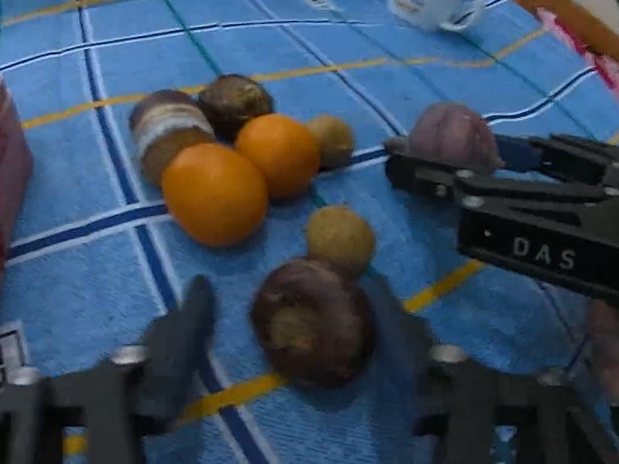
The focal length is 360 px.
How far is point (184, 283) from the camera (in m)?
0.12
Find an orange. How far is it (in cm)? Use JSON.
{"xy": [214, 192], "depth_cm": 12.3}
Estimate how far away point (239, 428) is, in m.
0.10
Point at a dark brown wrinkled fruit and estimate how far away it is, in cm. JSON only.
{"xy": [314, 324], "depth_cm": 10.1}
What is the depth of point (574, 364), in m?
0.12
